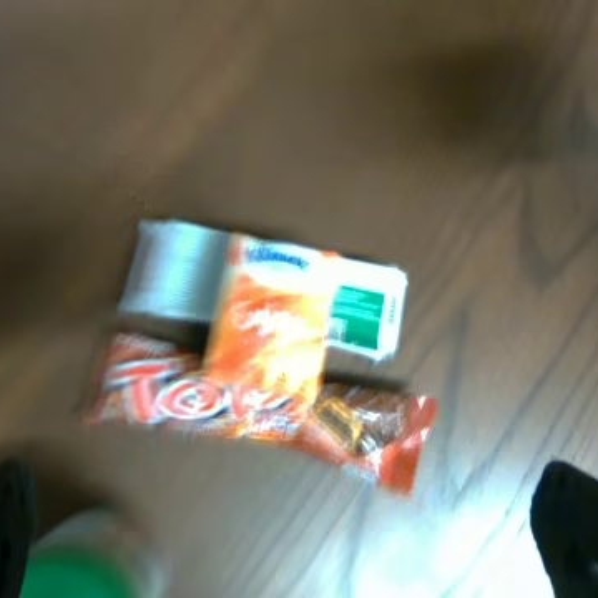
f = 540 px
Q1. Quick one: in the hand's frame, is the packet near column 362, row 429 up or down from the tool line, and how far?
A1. down by 4.6 in

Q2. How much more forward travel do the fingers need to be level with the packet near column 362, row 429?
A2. roughly 6.3 in

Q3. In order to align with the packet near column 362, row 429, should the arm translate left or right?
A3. right

